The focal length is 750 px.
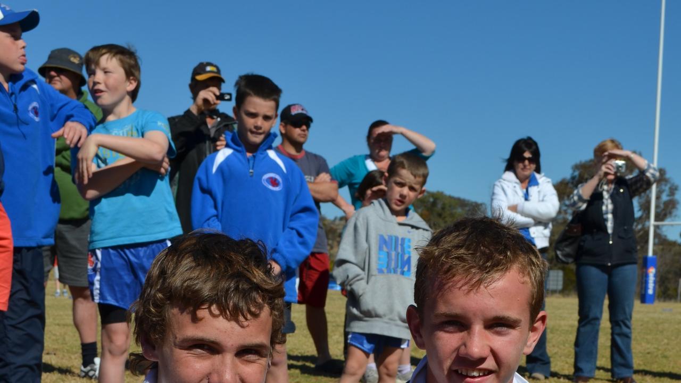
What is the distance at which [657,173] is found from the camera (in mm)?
7188

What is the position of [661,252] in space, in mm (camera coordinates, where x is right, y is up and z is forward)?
(24711, -4696, 57750)

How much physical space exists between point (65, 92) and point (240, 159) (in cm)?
267

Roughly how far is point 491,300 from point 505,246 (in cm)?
21

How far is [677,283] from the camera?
194 feet

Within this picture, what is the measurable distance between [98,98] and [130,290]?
1160 mm

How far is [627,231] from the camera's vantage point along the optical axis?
22.8 feet

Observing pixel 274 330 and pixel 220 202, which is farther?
pixel 220 202

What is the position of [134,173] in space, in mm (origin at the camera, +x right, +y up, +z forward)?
(-1215, 105, 4426)

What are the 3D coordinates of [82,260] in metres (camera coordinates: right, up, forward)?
(-2.16, -0.58, 6.28)

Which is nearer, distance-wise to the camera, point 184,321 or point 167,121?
point 184,321

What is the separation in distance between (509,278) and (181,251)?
104 cm

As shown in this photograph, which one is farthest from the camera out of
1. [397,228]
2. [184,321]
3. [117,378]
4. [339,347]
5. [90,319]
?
[339,347]

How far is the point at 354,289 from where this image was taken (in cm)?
496

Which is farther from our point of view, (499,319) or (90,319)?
(90,319)

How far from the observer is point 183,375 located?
7.26 ft

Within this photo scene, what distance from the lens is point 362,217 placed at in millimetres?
5168

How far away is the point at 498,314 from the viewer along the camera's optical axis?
231cm

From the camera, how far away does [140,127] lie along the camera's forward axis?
4492mm

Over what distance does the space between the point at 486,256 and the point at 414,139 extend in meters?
4.13

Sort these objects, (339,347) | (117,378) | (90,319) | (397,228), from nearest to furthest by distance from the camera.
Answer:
(117,378)
(397,228)
(90,319)
(339,347)

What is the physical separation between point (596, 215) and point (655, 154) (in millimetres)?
19224

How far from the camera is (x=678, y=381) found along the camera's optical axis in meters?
7.50
